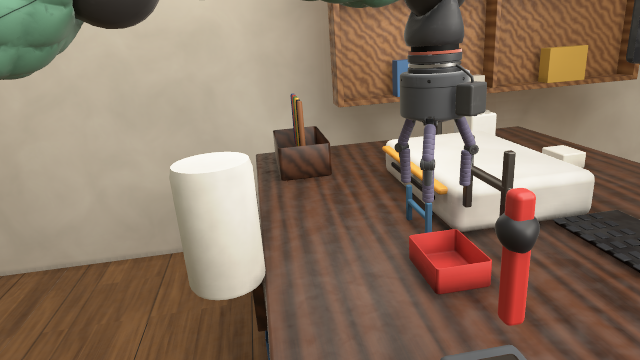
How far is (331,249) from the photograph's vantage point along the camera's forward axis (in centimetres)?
107.5

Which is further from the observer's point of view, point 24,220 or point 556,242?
point 24,220

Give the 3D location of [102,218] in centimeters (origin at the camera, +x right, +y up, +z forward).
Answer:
(-137.6, -24.3, 269.2)

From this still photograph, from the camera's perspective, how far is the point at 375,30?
85.75 inches

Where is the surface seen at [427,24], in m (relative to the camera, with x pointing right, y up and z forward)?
(0.119, 0.172, 0.472)

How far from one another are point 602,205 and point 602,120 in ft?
7.430

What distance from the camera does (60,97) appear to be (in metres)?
2.444

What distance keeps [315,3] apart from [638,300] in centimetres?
221.9

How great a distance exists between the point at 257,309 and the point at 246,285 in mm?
297

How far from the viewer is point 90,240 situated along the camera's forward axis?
272.2 cm

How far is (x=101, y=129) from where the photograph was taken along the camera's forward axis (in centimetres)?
253.1

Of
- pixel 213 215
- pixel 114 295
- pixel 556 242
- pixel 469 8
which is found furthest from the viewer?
pixel 114 295

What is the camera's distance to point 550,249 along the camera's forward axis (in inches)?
39.36

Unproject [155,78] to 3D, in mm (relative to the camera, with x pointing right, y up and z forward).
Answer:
(-964, 595, 2494)

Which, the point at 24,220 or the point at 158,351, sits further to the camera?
the point at 24,220

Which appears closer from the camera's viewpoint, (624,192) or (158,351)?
(624,192)

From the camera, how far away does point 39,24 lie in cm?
36.9

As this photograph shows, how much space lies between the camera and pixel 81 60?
7.886 ft

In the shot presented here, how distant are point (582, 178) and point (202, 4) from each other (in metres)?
2.127

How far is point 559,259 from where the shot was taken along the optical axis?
37.60 inches

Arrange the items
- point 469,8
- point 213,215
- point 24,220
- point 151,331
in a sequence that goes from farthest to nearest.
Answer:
1. point 24,220
2. point 469,8
3. point 151,331
4. point 213,215

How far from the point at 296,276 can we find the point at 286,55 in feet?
6.185

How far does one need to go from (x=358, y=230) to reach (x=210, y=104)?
172.2cm
